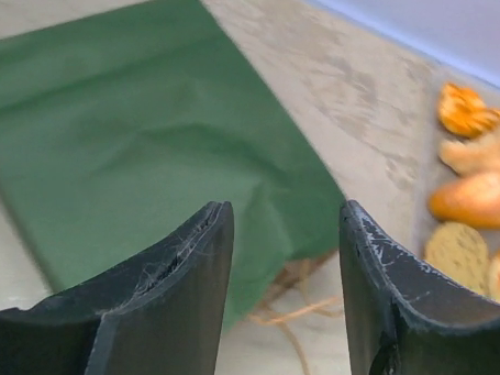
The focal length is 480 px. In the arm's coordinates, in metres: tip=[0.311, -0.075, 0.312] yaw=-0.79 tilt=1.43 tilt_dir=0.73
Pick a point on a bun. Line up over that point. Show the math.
Bun: at (491, 199)
Going straight down, the gripper lands at: (175, 349)
Error right in the image ≈ 0.306 m
Error up in the image ≈ 0.157 m
Image right, in the arm's axes = (cos(yaw), sin(yaw)) = (cos(-0.79), sin(-0.79)) = (0.704, -0.710)
Image up, in the arm's axes = (-sin(yaw), cos(yaw)) = (0.710, 0.704)
Move = error right * image right + error up * image up = 0.306 * (0.704, -0.710) + 0.157 * (0.710, 0.704) = (0.327, -0.107) m
New position = tip + move = (0.311, -0.075) + (0.327, -0.107) = (0.638, -0.182) m
Distance to move = sqrt(0.327^2 + (-0.107)^2) = 0.344 m
Lined up already (within 0.02 m)? 0.344 >= 0.02, so no
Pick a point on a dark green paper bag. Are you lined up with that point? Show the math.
Dark green paper bag: at (132, 127)
Going straight down, the gripper lands at: (175, 349)
Error right in the image ≈ -0.064 m
Error up in the image ≈ 0.133 m
Image right, in the arm's axes = (cos(yaw), sin(yaw)) = (cos(-0.79), sin(-0.79)) = (0.704, -0.710)
Image up, in the arm's axes = (-sin(yaw), cos(yaw)) = (0.710, 0.704)
Move = error right * image right + error up * image up = -0.064 * (0.704, -0.710) + 0.133 * (0.710, 0.704) = (0.049, 0.139) m
New position = tip + move = (0.311, -0.075) + (0.049, 0.139) = (0.360, 0.064) m
Distance to move = sqrt(0.049^2 + 0.139^2) = 0.147 m
Lined up (within 0.02 m)? 0.147 >= 0.02, so no
